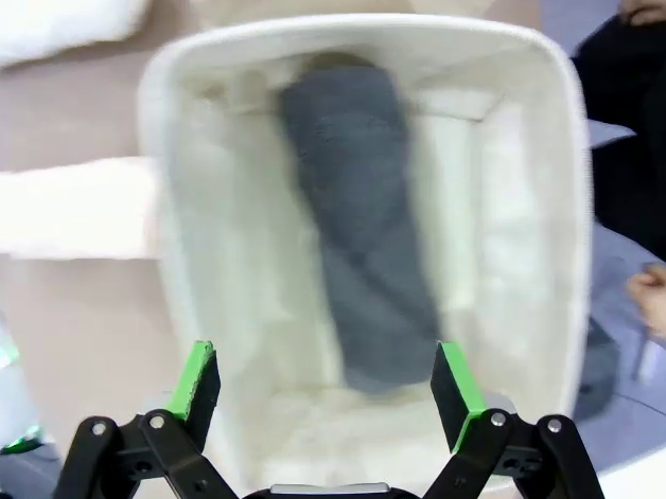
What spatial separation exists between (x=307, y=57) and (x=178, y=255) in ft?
0.40

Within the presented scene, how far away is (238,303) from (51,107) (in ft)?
0.82

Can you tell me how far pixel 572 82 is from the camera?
0.16 meters

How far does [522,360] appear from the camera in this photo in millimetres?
241

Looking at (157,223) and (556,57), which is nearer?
(556,57)

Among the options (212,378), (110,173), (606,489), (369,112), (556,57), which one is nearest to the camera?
(212,378)

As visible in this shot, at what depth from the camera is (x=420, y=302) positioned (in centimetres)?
23.3

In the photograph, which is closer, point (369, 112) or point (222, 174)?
point (369, 112)

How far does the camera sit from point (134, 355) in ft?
1.05

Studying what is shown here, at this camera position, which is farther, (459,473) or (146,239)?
(146,239)

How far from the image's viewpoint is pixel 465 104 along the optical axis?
0.817ft

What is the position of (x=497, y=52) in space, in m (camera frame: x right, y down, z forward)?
(0.087, -0.105, 0.173)

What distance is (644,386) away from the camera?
4.402 ft

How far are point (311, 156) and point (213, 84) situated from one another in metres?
0.07

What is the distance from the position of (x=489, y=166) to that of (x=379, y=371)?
167mm

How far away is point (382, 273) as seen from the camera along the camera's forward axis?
0.737ft

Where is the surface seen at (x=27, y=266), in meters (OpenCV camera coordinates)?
(-0.309, 0.015, 0.301)

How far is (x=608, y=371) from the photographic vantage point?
3.085 feet

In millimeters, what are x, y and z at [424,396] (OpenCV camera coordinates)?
(76, 121, 295)

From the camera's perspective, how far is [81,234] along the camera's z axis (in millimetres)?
232

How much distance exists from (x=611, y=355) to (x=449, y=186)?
106.8cm

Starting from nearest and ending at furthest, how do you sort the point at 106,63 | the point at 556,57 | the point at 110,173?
1. the point at 556,57
2. the point at 110,173
3. the point at 106,63

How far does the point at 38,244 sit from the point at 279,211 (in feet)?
0.64
